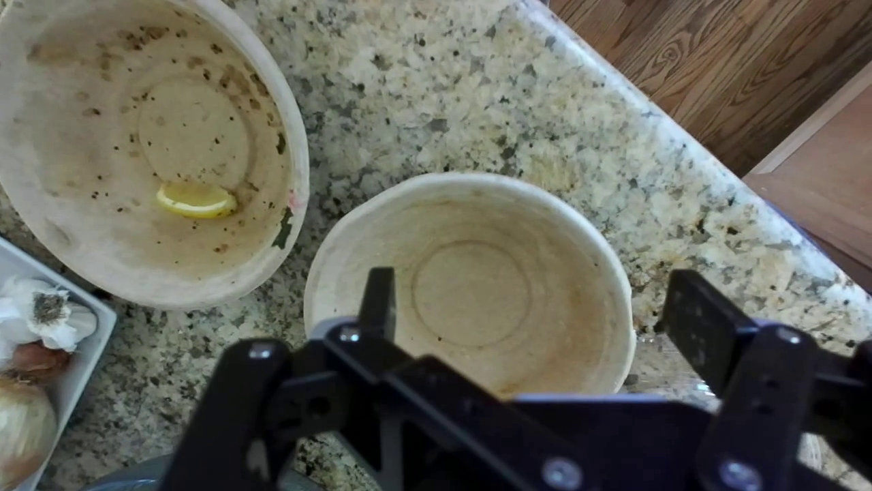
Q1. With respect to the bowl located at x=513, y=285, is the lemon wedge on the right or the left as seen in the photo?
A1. Left.

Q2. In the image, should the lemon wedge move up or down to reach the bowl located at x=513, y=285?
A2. Down.

